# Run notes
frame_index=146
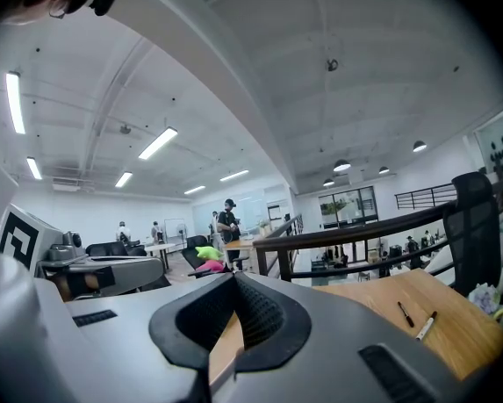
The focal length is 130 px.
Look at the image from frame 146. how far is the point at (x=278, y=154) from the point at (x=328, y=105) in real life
2.29 m
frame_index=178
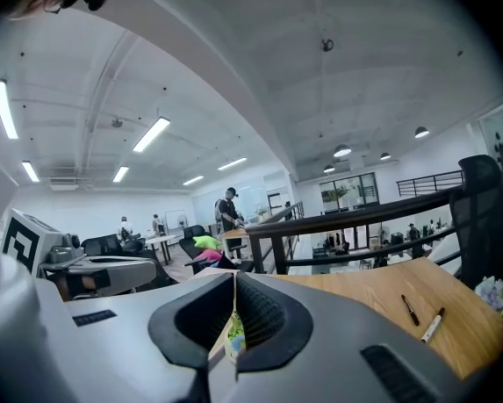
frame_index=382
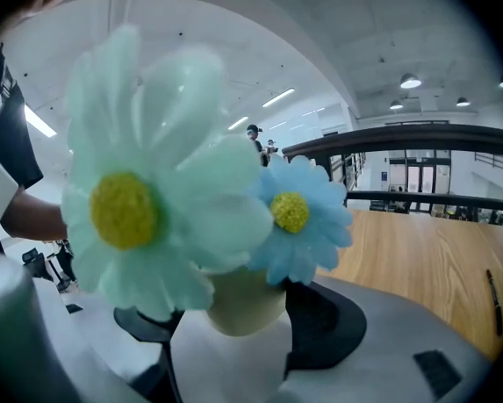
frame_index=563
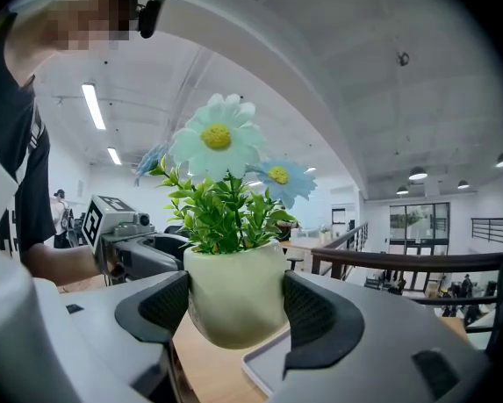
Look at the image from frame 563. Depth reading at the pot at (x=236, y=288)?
0.07 m
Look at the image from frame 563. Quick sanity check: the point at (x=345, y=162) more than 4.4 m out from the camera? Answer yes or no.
No
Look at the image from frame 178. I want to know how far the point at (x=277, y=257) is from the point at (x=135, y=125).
4.04 m
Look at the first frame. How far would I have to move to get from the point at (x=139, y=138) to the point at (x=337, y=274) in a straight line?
4.51 m
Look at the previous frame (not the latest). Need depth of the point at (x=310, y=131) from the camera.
4.36 m
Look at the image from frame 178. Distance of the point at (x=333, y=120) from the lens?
3.74 m
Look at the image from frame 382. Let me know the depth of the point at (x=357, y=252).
0.25 m
